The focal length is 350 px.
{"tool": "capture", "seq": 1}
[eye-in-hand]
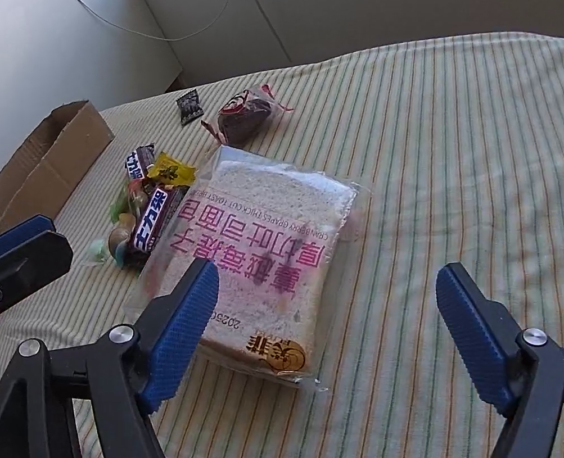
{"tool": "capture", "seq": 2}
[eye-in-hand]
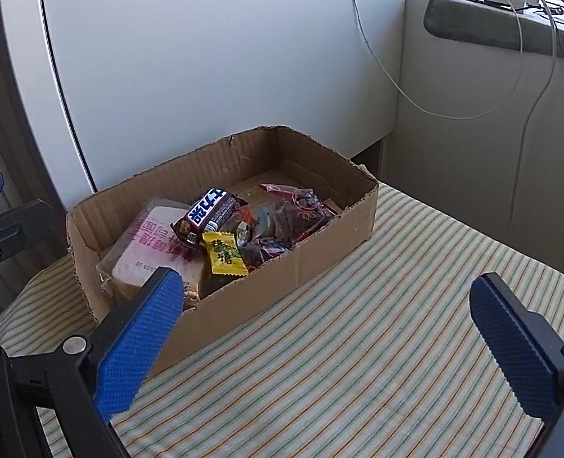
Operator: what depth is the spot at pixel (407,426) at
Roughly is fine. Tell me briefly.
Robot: 202 millimetres.
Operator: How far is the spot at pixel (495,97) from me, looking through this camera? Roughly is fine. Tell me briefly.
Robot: 512 millimetres.
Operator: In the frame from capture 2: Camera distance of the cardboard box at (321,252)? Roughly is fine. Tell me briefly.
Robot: Depth: 283 millimetres.
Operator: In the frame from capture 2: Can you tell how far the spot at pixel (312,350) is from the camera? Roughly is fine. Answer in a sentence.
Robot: The depth is 256 millimetres.
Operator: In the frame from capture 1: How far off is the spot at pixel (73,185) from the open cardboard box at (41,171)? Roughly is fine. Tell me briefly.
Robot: Approximately 52 millimetres.
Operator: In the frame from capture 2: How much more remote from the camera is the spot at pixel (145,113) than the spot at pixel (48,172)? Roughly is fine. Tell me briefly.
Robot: By about 56 millimetres.
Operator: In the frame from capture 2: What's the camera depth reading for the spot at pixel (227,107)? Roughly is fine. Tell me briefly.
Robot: 413 millimetres.
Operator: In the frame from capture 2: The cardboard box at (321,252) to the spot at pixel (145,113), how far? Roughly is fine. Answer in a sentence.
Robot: They're about 236 millimetres apart.
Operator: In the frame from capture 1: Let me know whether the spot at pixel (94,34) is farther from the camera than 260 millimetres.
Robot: Yep.
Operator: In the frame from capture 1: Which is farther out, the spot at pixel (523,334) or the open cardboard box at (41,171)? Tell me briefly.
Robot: The open cardboard box at (41,171), by depth.
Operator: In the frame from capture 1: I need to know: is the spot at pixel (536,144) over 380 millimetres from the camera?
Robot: Nope.
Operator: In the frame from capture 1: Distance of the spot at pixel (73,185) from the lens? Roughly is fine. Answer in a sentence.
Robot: It's about 381 millimetres away.
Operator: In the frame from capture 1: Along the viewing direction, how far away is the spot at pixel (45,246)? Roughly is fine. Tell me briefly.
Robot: 114 millimetres.
